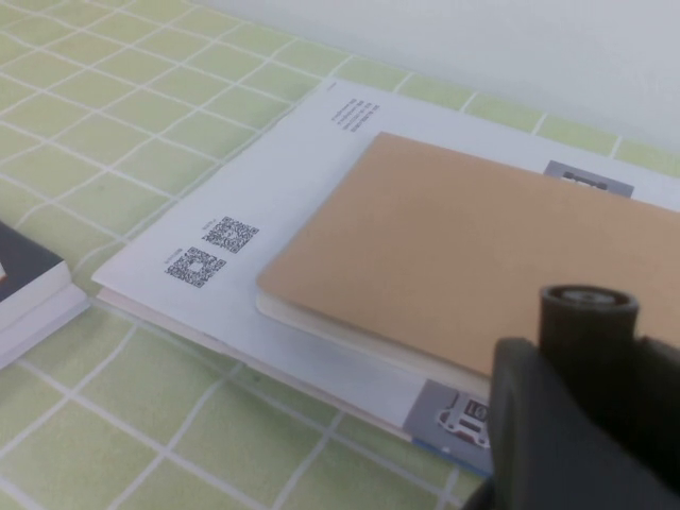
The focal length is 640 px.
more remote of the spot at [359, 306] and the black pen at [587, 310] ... spot at [359, 306]
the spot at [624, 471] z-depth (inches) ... 2.7
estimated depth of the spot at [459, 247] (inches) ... 11.6
